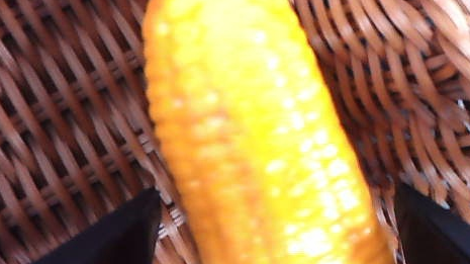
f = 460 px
Which is nearer the fingertip pads, the brown wicker basket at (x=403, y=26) or the corn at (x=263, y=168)? The corn
